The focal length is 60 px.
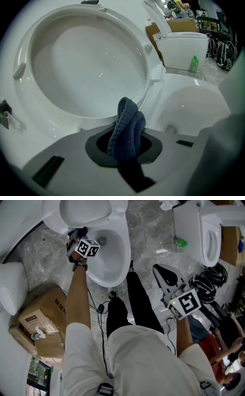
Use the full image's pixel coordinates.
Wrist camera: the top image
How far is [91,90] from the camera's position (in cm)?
11.2

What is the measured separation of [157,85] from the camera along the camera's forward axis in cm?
15.6

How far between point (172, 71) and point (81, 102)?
974 mm

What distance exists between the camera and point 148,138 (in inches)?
2.42

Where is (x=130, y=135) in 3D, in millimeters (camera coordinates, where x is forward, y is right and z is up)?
(69, 10, -52)

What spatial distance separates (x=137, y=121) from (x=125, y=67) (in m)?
0.137

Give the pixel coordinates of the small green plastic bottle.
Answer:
(194, 64)

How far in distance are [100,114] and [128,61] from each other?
0.163 m

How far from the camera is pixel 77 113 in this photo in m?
0.096

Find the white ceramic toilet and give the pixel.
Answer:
(88, 57)

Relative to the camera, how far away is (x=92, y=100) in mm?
114

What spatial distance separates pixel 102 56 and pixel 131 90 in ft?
0.378

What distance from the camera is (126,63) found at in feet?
0.499

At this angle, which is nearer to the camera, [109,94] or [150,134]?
[150,134]

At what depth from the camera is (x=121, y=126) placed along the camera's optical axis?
74mm

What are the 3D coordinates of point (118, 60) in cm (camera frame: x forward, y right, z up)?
(14.1, -0.9, 9.6)

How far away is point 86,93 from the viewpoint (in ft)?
0.354

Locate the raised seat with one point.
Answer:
(57, 118)

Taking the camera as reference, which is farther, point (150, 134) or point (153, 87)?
point (153, 87)

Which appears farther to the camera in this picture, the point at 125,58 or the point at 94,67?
the point at 125,58
